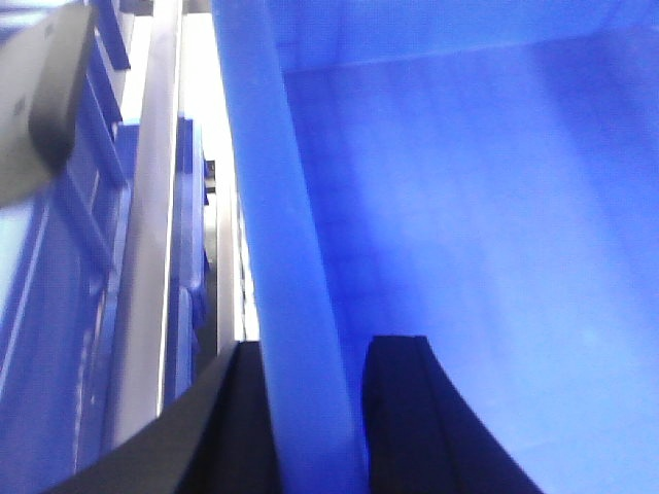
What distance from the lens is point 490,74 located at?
33.0cm

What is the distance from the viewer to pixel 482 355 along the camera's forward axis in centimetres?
26.2

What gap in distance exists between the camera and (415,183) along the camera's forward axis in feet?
0.976

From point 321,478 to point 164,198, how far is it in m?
0.344

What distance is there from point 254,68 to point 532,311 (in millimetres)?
208

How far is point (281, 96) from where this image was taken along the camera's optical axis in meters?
0.138

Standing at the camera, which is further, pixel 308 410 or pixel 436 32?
pixel 436 32

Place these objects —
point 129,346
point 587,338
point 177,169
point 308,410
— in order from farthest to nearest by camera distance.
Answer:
point 177,169 > point 129,346 > point 587,338 > point 308,410

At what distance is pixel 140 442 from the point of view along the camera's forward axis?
3.03 inches

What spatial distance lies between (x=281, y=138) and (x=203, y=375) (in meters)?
0.060

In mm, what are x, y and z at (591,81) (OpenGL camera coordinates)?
(177, 92, -332)

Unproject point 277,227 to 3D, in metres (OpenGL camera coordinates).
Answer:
(-0.009, -0.001, -0.115)

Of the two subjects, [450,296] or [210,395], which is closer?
[210,395]

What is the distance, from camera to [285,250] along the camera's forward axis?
0.369ft

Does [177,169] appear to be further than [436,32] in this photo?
Yes

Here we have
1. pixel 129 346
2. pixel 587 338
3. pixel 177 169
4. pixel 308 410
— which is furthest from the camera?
pixel 177 169

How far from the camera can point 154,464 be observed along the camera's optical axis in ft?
0.230

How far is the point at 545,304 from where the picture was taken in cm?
27.4

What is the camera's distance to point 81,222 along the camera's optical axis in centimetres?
33.0

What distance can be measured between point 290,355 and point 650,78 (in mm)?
354

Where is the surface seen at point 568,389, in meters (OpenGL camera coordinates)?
(0.127, -0.084, -0.259)

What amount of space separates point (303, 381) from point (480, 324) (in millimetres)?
201

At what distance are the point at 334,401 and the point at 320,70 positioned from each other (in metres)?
0.270
